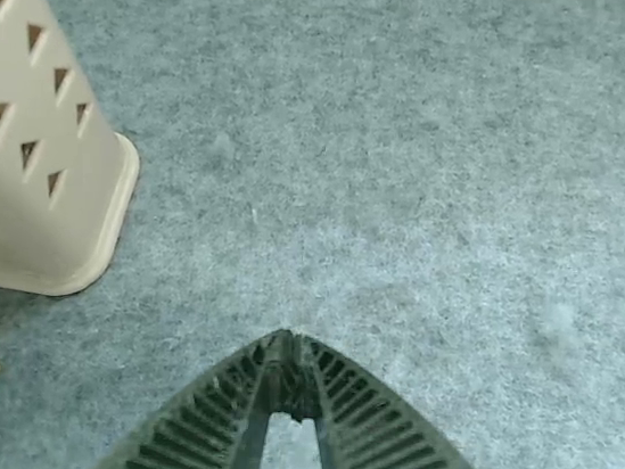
Camera-to-basket at pixel 29,167 range? Use cm. Round it. Don't use digits.
Fifteen centimetres
So how much further back is the spot at pixel 453,5 than the spot at pixel 140,155, then? Use cm. Round it. Don't use digits.
Four centimetres
Give me the depth of the spot at pixel 227,177. Use cm. Round it. Don't use digits.
Twenty-two centimetres
Give the depth of the spot at pixel 393,103 relative to the camera. Use cm. Round it. Don't use digits.
Twenty-three centimetres
